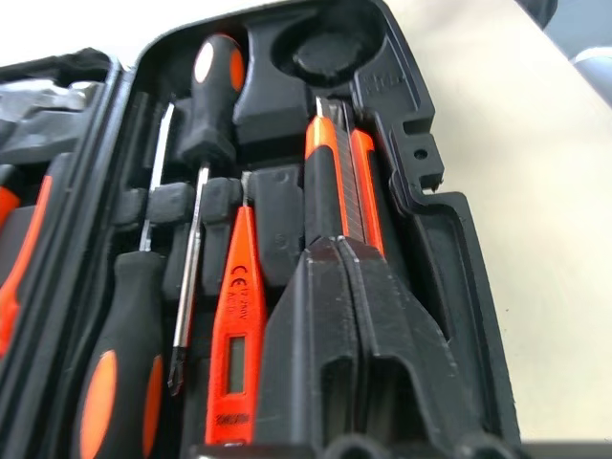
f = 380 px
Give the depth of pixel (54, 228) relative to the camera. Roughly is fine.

16 cm.

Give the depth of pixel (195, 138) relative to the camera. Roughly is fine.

17 cm.

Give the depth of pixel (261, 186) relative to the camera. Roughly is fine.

15 cm.

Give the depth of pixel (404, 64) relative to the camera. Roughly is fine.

17 cm.

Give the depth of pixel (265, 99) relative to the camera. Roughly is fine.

18 cm.

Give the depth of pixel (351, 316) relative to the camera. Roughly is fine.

6 cm.

